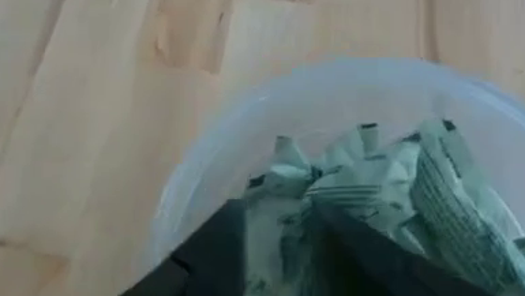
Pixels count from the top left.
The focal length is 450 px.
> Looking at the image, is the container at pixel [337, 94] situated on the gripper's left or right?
right
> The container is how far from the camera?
approximately 4.6 inches
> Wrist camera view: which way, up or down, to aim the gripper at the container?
up
